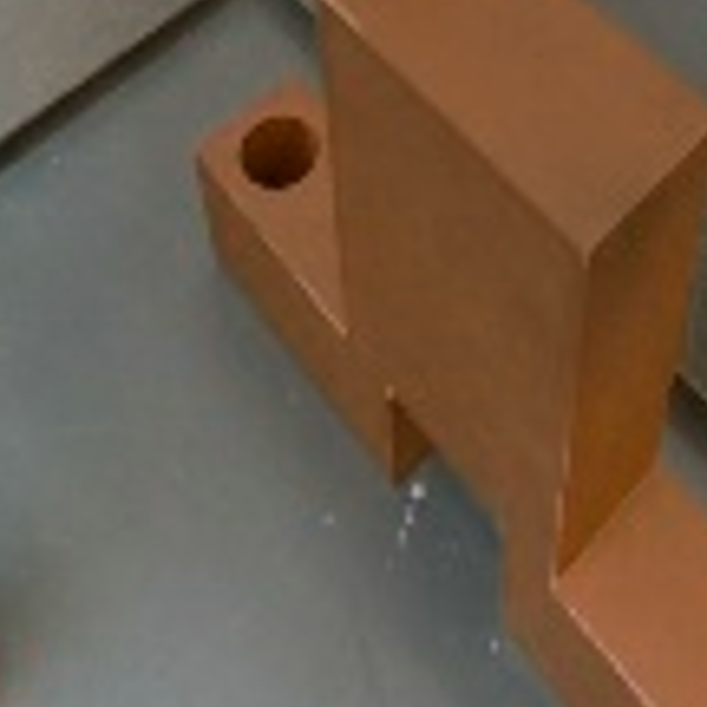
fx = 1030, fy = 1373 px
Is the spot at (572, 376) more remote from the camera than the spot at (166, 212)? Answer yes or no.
No
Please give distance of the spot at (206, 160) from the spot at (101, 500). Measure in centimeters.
6.4
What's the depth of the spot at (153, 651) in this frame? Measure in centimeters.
22.6
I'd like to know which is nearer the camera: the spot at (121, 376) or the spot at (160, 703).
spot at (160, 703)
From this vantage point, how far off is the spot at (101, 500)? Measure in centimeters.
24.4
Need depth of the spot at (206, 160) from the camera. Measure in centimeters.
24.9
